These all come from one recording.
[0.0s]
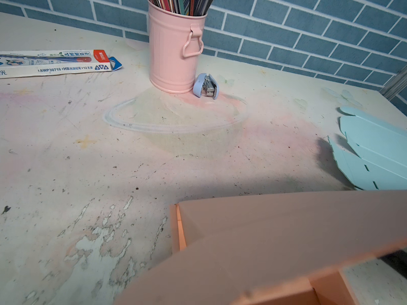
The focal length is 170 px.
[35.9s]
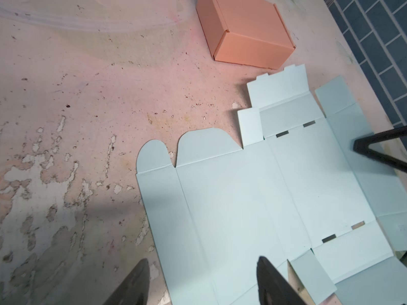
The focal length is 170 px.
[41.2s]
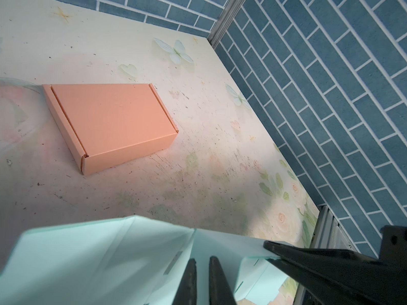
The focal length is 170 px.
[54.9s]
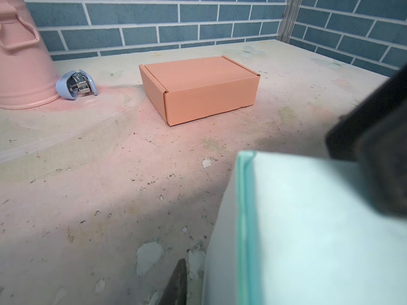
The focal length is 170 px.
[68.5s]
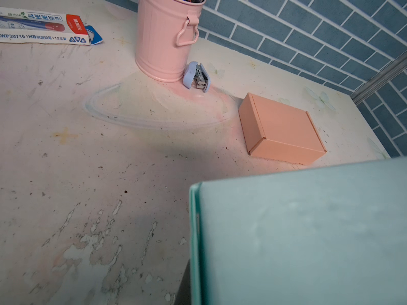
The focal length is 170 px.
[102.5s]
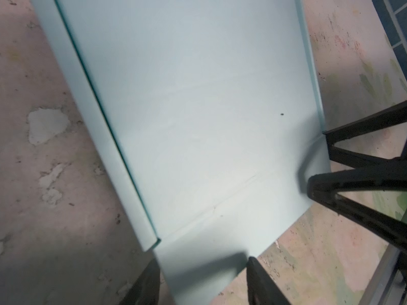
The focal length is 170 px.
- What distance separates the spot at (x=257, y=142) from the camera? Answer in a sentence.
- The spot at (x=257, y=142) sits about 4.0 inches away.
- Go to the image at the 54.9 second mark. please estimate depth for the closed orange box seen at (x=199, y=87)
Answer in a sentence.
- Its depth is about 8.9 inches.
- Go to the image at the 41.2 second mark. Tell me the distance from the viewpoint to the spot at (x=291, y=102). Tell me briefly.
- 24.2 inches from the camera.
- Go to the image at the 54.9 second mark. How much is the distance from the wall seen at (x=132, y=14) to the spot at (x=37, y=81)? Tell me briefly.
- 11.7 inches or so.
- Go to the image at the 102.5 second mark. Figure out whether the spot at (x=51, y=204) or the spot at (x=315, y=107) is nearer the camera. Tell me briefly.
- the spot at (x=51, y=204)
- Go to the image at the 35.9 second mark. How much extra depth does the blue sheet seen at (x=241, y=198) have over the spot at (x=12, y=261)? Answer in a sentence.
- My estimate is 3.8 inches.
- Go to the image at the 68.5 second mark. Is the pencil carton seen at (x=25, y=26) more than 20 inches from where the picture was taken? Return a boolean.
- false
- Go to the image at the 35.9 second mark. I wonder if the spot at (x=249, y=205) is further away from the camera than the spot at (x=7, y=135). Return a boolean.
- true
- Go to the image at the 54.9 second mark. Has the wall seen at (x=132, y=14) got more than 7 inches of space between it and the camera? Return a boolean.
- true
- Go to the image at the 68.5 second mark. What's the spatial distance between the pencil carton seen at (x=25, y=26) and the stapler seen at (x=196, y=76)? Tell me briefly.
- Close to 10.0 inches.
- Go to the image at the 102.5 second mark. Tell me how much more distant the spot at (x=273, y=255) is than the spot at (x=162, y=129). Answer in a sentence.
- The spot at (x=273, y=255) sits 2.6 inches further back.
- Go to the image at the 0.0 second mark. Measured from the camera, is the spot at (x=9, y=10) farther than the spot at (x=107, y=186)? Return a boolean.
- true
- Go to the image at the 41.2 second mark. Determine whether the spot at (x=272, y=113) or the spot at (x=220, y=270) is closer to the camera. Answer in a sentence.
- The closer one is the spot at (x=220, y=270).
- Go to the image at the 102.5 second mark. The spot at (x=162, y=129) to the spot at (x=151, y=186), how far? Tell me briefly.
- 0.9 inches
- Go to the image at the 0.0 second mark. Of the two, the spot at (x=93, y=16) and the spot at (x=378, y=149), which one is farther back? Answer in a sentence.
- The spot at (x=93, y=16) is the farther one.
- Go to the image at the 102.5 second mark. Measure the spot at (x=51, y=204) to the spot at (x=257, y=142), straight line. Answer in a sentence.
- It's about 4.6 inches.
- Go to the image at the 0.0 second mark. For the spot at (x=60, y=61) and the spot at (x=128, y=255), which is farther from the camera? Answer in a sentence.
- The more distant is the spot at (x=60, y=61).
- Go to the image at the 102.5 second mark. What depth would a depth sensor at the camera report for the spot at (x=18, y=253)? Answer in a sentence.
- It's 3.1 inches away.
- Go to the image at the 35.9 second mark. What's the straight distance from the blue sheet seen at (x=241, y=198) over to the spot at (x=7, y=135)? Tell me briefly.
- About 9.2 inches.
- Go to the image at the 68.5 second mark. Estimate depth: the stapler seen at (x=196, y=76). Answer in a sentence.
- Its depth is about 13.4 inches.
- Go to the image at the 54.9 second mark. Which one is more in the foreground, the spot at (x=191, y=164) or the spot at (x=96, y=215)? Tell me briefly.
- Closer: the spot at (x=96, y=215)
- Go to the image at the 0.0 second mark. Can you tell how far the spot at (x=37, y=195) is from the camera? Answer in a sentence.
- The spot at (x=37, y=195) sits about 7.0 inches away.
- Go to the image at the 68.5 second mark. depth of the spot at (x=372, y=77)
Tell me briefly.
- About 26.3 inches from the camera.
